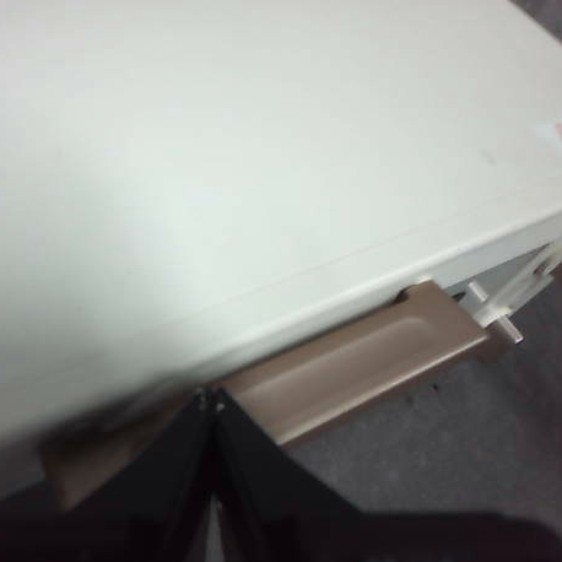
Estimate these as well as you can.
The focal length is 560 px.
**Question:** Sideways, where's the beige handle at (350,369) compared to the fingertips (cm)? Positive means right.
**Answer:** +3.9

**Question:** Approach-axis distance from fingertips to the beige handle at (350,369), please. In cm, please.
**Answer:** 4.0

